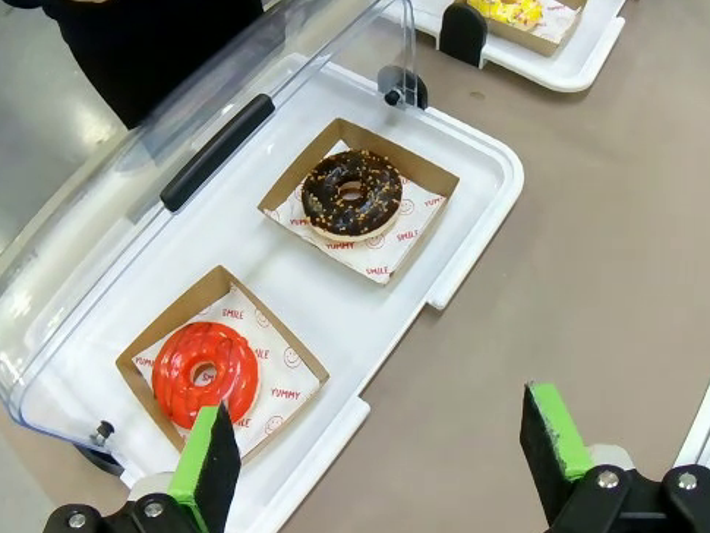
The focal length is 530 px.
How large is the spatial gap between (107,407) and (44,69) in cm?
221.7

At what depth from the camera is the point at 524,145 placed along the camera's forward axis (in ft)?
1.736

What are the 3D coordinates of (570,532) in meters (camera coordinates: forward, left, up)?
(0.086, -0.040, -0.051)

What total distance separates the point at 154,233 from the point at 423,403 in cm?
25.6

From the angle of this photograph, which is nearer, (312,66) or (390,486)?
(312,66)

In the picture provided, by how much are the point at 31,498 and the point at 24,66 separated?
7.705 feet

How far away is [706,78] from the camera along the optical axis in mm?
558

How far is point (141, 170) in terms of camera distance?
12.88 inches

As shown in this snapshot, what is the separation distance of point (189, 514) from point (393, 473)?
0.328 meters

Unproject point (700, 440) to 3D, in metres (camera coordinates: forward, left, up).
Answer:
(0.520, -0.414, -0.214)

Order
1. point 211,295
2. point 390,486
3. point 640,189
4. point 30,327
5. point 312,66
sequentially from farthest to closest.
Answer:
point 640,189 → point 211,295 → point 390,486 → point 312,66 → point 30,327

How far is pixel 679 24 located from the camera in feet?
1.978

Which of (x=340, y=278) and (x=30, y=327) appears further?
(x=340, y=278)

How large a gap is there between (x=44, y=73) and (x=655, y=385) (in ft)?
8.166

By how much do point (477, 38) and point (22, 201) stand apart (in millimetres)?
1796

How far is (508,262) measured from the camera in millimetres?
477

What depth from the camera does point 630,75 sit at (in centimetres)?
56.3

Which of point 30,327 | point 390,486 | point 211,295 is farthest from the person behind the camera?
point 211,295

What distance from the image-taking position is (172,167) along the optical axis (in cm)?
32.1

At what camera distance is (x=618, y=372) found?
425 mm

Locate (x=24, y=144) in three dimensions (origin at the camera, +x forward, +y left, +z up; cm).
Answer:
(181.7, 134.4, 48.0)

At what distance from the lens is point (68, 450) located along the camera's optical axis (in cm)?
43.1
